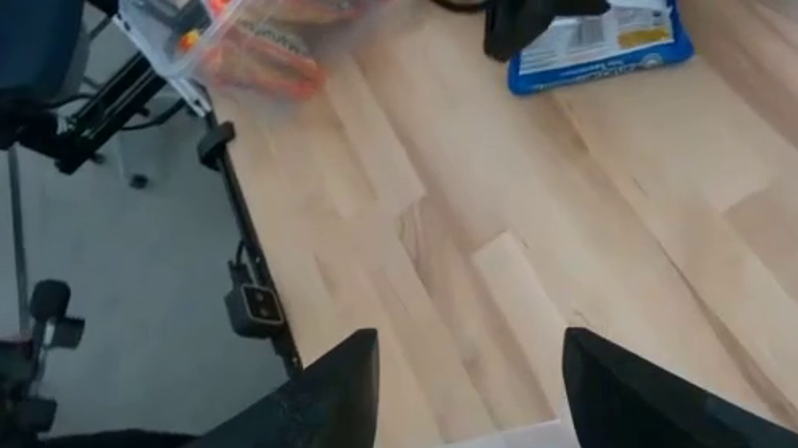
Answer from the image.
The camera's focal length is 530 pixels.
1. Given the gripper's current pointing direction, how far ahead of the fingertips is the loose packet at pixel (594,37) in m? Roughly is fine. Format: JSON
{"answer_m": 0.38}
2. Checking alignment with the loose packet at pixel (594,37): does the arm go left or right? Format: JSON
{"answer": "right"}
